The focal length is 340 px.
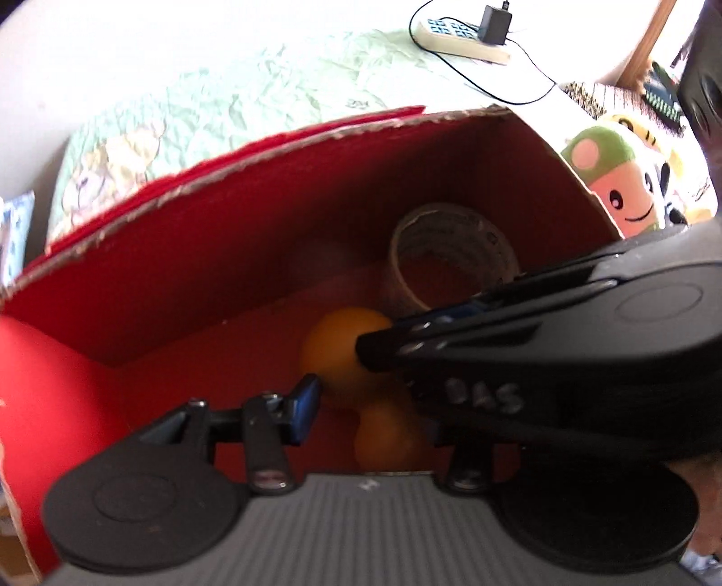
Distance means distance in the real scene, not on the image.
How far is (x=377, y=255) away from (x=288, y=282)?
65 mm

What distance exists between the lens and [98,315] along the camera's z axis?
0.13m

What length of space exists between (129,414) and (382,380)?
0.18m

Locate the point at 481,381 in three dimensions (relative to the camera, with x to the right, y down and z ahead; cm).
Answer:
(2.2, 1.7, 6.4)

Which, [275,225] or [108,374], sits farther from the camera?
[108,374]

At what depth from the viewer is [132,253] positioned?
11.6 centimetres

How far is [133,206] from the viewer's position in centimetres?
10.2

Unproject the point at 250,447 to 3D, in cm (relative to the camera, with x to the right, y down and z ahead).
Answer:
(-2.9, 3.6, 7.1)

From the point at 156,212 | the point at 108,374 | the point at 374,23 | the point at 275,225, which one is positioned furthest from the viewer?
the point at 374,23

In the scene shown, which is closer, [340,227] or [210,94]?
[340,227]

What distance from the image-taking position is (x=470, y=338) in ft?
0.25

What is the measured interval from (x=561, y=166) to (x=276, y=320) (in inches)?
7.61

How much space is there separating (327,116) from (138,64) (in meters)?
0.32

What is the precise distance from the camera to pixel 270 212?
145 mm

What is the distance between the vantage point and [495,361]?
6.0cm

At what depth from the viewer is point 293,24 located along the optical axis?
1.244ft

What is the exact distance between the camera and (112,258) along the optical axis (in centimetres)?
11.1

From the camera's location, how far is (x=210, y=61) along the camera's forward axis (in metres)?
0.37

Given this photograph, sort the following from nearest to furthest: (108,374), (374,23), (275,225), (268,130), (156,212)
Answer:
(156,212) < (275,225) < (108,374) < (268,130) < (374,23)

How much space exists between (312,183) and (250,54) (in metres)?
0.42

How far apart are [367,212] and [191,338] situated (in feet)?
0.48

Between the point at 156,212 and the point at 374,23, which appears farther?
the point at 374,23

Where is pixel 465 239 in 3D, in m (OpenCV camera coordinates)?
(0.064, -0.040, 0.221)
